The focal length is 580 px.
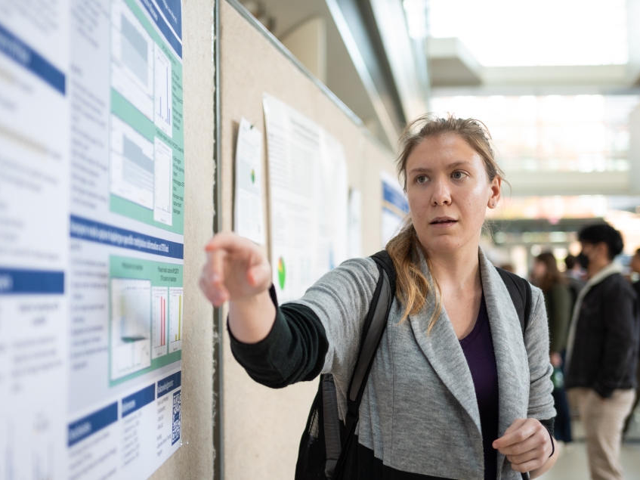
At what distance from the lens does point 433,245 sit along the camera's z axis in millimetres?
1420

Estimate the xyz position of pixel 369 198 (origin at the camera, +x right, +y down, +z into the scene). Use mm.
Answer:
(322, -268, 3704)

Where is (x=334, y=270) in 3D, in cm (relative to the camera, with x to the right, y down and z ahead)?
(3, 6, 123)

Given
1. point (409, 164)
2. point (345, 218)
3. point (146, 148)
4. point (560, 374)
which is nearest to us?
point (146, 148)

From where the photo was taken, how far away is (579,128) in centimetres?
1540

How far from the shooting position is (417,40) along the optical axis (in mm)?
8473

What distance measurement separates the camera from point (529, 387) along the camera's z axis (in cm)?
146

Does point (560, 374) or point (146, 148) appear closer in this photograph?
point (146, 148)

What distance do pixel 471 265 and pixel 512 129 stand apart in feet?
50.6

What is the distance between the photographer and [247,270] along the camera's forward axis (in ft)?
2.74

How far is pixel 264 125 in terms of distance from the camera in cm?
189

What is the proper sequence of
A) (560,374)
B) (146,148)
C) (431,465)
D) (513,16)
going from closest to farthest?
1. (146,148)
2. (431,465)
3. (560,374)
4. (513,16)

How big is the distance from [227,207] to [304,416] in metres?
1.10

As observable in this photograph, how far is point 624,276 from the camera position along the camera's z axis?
3.63m

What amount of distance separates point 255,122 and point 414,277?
764mm

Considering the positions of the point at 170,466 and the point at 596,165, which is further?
the point at 596,165

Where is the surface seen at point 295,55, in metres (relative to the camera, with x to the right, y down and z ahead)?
(-0.17, -1.28, 4.01)

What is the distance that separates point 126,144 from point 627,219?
19.4 meters

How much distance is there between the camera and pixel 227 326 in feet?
2.92

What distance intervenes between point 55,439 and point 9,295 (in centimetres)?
22

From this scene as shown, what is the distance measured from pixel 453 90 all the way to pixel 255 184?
13.8m

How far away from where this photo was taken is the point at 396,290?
1331 mm

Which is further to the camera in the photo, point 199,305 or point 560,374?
point 560,374
